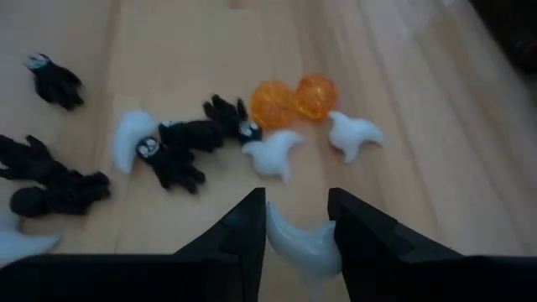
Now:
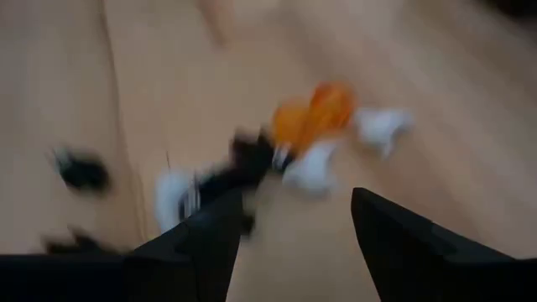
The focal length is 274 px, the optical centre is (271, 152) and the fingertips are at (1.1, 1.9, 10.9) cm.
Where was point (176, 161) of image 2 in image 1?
[148, 107]
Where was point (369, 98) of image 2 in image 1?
[349, 104]
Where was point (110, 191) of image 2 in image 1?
[78, 109]
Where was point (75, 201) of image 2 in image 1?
[40, 107]
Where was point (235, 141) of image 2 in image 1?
[209, 105]
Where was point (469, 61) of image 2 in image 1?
[460, 100]
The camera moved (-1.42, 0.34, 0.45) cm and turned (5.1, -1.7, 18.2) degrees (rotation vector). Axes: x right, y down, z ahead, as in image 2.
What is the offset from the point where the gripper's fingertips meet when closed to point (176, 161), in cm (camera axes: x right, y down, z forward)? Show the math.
Match in image 1: (148, 107)
Lens distortion: small
Corrected for the turn = (148, 107) rotated by (-5.1, 1.7, -18.2) degrees = (154, 170)
Disparity in x = 154 - 176 = -22 px
Pixels from centre = 154 - 271 = -117 px
Depth = (focal length × move right - pixels from centre × move ahead) / disparity = (274 × (-1.42) - (-117) × 0.45) / (-22) = (-389.08 - (-52.65)) / (-22) = -336.43 / (-22) = 15.3 cm
Right of the camera = (x - centre x) × depth / focal length = (176 - 271) × 15.3 / 274 = -5.3 cm
Down from the camera = (y - centre y) × depth / focal length = (161 - 152) × 15.3 / 274 = 0.5 cm
From the fingertips = (right, down, depth) - fingertips = (-5.3, 0.5, 15.3) - (1.1, 1.9, 10.9) = (-6.4, -1.4, 4.4) cm
Between the fingers? no
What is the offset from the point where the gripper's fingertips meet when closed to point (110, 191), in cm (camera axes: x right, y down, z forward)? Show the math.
Match in image 1: (78, 109)
Lens distortion: small
Corrected for the turn = (78, 109) rotated by (-5.1, 1.7, -18.2) degrees = (90, 194)
Disparity in x = 90 - 110 = -20 px
Pixels from centre = 90 - 271 = -181 px
Depth = (focal length × move right - pixels from centre × move ahead) / disparity = (274 × (-1.42) - (-181) × 0.45) / (-20) = (-389.08 - (-81.45)) / (-20) = -307.63 / (-20) = 15.4 cm
Right of the camera ≈ -9.2 cm
Down from the camera ≈ 2.3 cm
From the fingertips = (right, down, depth) - fingertips = (-9.2, 2.3, 15.4) - (1.1, 1.9, 10.9) = (-10.3, 0.4, 4.5) cm
Between the fingers? no
